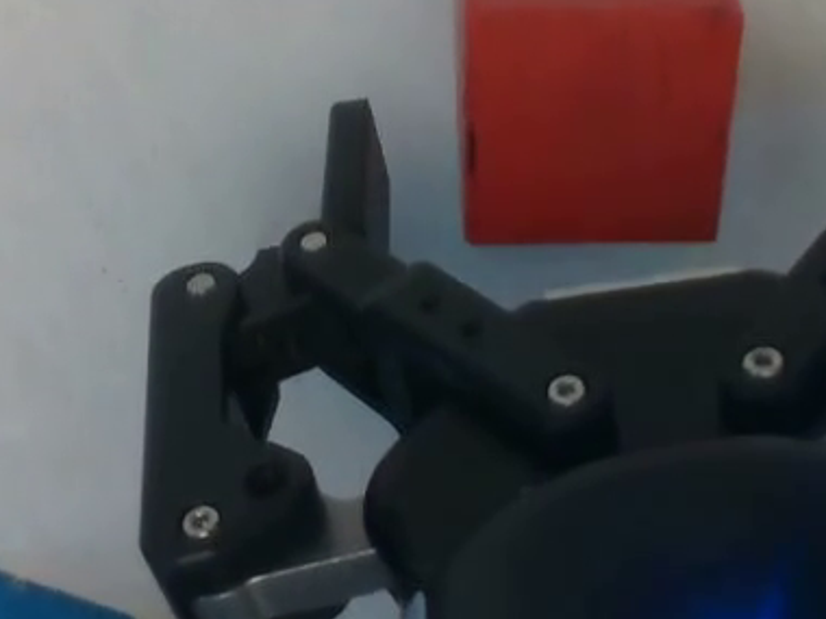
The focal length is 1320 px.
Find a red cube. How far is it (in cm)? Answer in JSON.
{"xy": [596, 68], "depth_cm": 23.5}
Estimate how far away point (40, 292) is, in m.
0.318
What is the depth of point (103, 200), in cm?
30.4
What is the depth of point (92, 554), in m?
0.364
